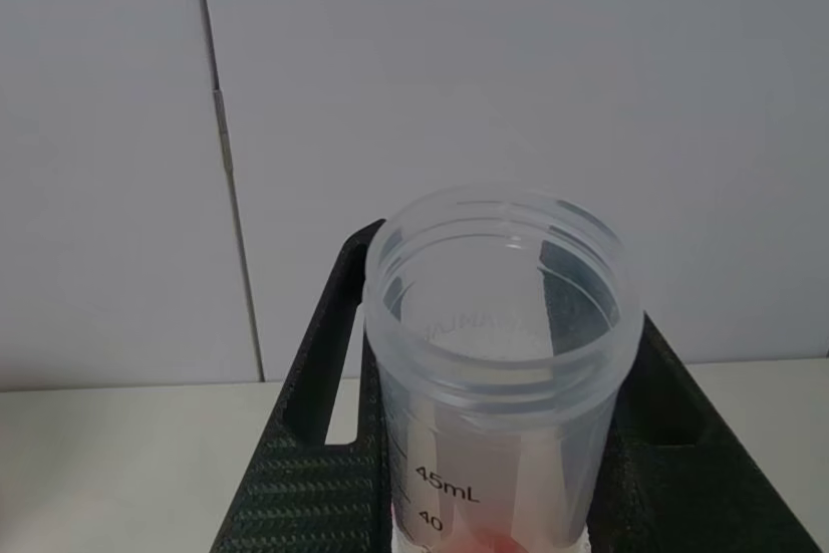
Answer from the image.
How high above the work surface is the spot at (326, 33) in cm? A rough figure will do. 22 centimetres
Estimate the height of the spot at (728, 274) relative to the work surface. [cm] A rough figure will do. 7 centimetres
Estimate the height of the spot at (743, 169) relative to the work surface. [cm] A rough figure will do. 14 centimetres
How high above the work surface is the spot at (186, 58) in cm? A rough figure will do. 21 centimetres
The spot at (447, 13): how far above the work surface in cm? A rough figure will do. 23 centimetres
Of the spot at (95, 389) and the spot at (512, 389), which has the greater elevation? The spot at (512, 389)
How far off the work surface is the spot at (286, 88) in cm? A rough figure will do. 20 centimetres
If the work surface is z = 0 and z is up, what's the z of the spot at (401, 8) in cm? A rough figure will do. 24 centimetres
